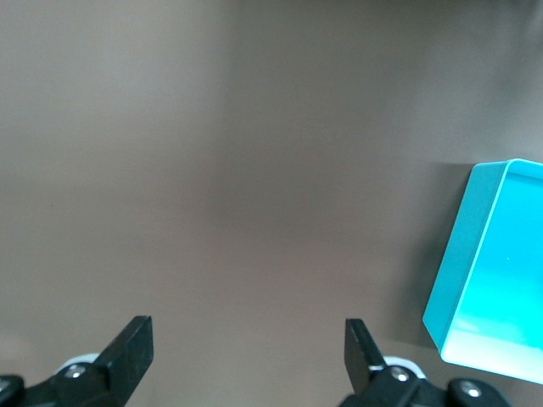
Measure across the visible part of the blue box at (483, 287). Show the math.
Actual span: about 32.0 cm
Endpoints: (483, 164), (483, 369)
Span in the image = 369 - 164 = 205 px
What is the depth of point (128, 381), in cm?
12.4
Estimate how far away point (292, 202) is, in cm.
56.6
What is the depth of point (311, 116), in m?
0.539
